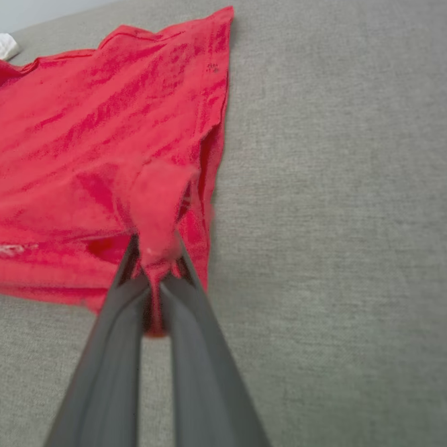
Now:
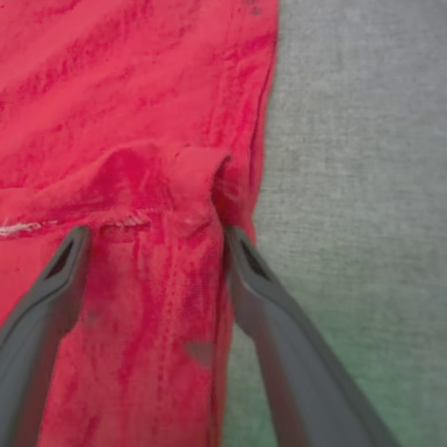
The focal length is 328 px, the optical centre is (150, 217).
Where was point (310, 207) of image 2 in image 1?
[248, 164]
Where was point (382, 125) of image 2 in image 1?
[285, 121]
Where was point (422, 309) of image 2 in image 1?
[308, 204]
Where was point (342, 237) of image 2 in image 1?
[265, 176]
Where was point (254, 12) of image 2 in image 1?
[215, 70]
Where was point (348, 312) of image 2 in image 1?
[270, 211]
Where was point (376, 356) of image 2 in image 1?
[285, 229]
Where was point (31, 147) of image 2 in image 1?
[91, 154]
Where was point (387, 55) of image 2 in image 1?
[289, 87]
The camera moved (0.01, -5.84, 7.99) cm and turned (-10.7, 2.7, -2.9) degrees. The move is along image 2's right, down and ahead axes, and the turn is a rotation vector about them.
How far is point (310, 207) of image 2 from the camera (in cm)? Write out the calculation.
Same point in image 1: (248, 164)
Lens distortion: small
With the camera's turn undone = (248, 164) rotated by (10.7, -2.7, 2.9) degrees = (240, 105)
Shift in y = 105 - 207 = -102 px
Pixels from centre = 105 - 217 = -112 px
Depth = (focal length * move down - pixels from centre * move ahead) / shift = (328 * (-5.84) - (-112) * 7.99) / (-102) = (-1915.52 - (-894.88)) / (-102) = -1020.64 / (-102) = 10.0 cm
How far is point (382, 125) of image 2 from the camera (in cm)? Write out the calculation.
Same point in image 1: (285, 121)
Lens distortion: small
With the camera's turn undone = (285, 121) rotated by (10.7, -2.7, 2.9) degrees = (283, 60)
Shift in x = 283 - 382 = -99 px
Pixels from centre = 283 - 150 = 133 px
Depth = (focal length * move right - pixels from centre * move ahead) / shift = (328 * 0.01 - 133 * 7.99) / (-99) = (3.28 - 1062.67) / (-99) = -1059.39 / (-99) = 10.7 cm
